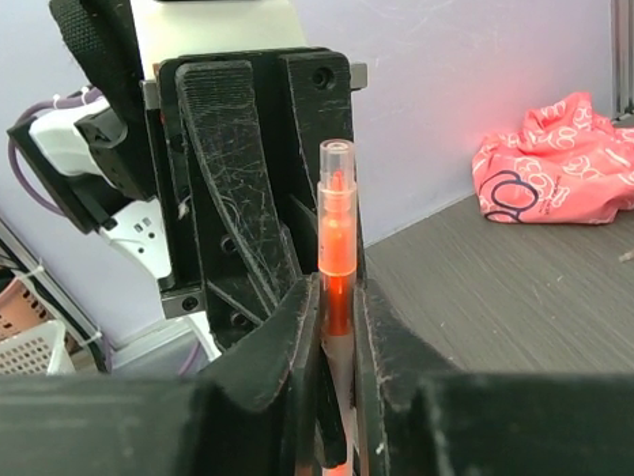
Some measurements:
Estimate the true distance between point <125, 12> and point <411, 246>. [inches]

about 26.2 in

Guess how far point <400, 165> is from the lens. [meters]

about 0.891 m

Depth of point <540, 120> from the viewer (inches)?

about 33.4 in

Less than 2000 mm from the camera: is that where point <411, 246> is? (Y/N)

Y

